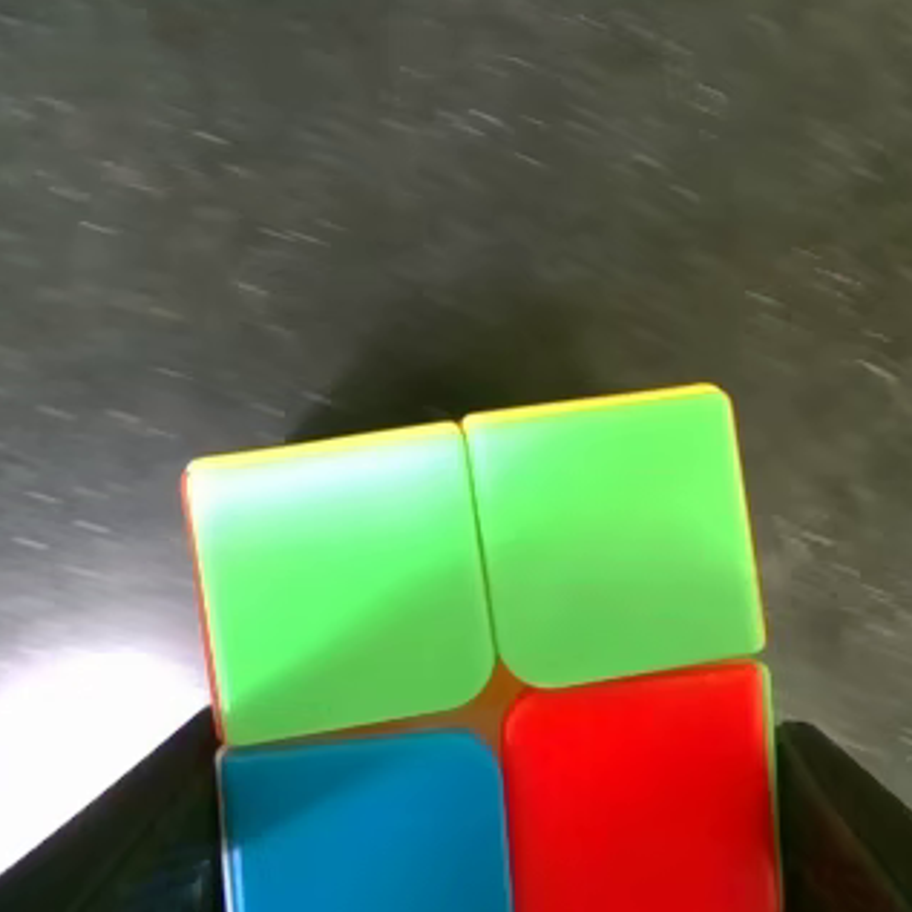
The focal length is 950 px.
How much jaw opening does the puzzle cube seen at (481, 668) require, in cm? Digits only.
2.6
